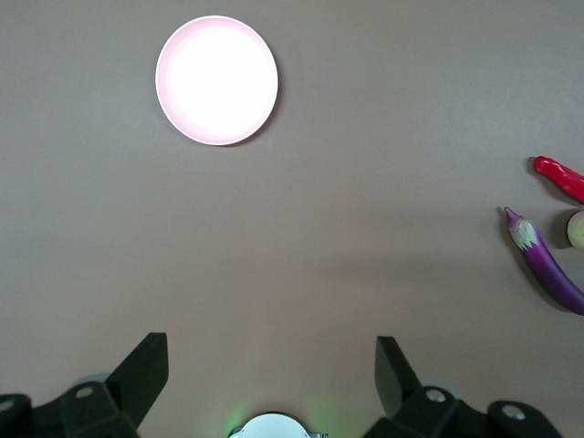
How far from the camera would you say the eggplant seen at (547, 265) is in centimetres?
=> It's 59.2cm away.
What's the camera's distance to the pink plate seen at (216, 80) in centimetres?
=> The depth is 58.0cm.
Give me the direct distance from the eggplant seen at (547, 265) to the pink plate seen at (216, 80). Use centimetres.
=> It's about 63.4cm.
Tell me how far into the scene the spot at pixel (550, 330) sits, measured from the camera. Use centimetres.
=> I'd say 64.8cm.
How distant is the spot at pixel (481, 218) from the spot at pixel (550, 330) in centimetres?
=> Straight line: 25.6cm.
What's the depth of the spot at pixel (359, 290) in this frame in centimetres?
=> I'd estimate 64.6cm.
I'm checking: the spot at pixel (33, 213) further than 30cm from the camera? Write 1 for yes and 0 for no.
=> 1
